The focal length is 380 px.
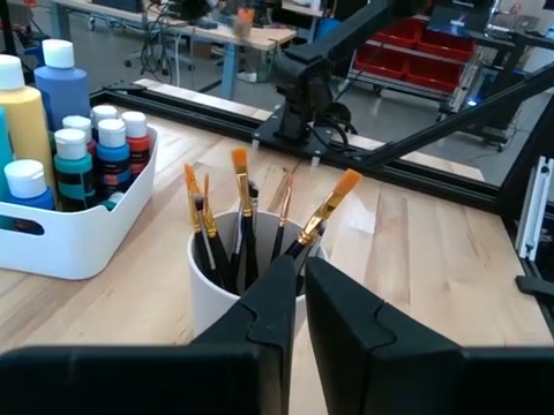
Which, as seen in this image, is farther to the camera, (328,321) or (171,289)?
(171,289)

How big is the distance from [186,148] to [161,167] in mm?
78

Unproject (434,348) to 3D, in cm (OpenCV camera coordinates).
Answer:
(2.4, 2.1, 5.7)

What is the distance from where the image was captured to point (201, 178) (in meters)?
0.532

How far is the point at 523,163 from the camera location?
563 mm

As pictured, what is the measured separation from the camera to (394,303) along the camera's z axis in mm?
391

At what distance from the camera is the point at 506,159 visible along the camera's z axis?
11.223 feet

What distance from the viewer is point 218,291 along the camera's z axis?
0.201 metres

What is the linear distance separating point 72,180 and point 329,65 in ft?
1.346

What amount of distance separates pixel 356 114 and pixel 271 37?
5.791 ft

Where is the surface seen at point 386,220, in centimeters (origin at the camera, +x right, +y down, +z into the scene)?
(15.2, 1.9, 52.8)

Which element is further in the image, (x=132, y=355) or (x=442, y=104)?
(x=442, y=104)

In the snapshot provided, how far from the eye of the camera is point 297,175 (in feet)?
1.949

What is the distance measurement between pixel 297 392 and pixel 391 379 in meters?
0.265

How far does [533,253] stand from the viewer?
20.36 inches

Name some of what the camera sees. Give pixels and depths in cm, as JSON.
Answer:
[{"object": "cup", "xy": [212, 289], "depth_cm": 20.2}]

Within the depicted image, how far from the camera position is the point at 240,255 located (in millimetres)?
260

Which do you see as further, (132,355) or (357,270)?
(357,270)
